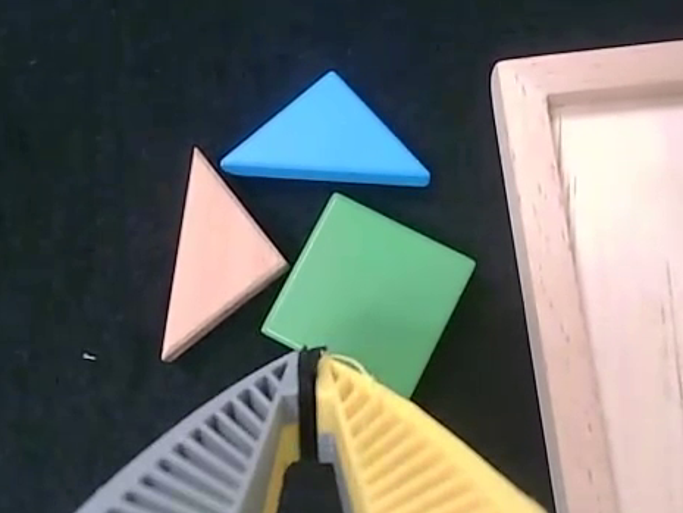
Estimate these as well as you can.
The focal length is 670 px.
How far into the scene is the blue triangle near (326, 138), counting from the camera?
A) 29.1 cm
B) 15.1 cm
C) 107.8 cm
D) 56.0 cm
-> B) 15.1 cm
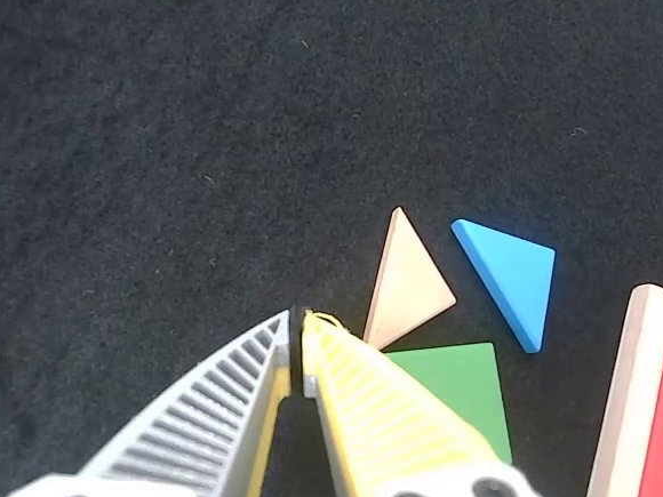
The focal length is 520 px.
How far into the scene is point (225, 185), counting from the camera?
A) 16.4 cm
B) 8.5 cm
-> A) 16.4 cm
